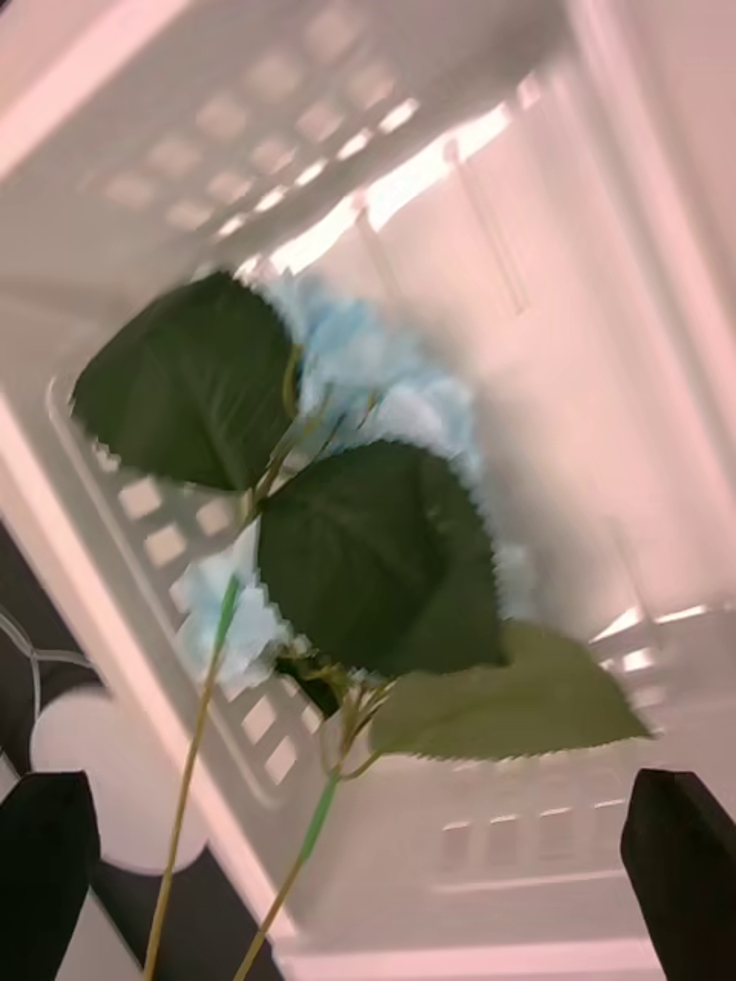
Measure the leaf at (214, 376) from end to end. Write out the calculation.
Actual size ≈ 8.2 cm
Edge pixels: (133, 466), (273, 312)
Size in pixels = √((273 - 133)² + (466 - 312)²) = 208 px
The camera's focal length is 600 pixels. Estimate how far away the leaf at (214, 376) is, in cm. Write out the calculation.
Depth = focal length × actual size / size in pixels = 600 × 8.2 / 208 = 23.7 cm
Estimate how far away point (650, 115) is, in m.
0.244
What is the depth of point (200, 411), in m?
0.237
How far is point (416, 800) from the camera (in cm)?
32.3
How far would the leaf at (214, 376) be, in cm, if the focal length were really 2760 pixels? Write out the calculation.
Depth = focal length × actual size / size in pixels = 2760 × 8.2 / 208 = 108.8 cm
